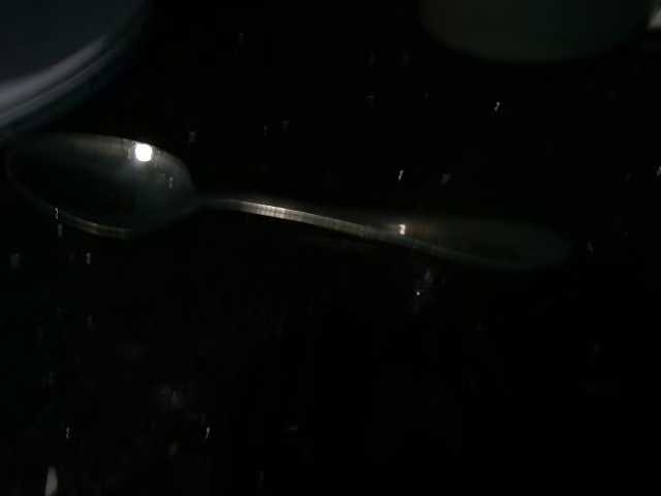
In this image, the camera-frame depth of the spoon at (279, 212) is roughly 14 centimeters.
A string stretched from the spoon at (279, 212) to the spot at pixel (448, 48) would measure 13 centimeters.
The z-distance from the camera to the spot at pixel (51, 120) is 19 centimeters.
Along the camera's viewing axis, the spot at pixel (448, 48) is 20 centimeters out.
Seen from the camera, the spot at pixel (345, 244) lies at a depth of 12 centimeters.
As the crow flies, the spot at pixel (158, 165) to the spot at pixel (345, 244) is 7 centimeters.
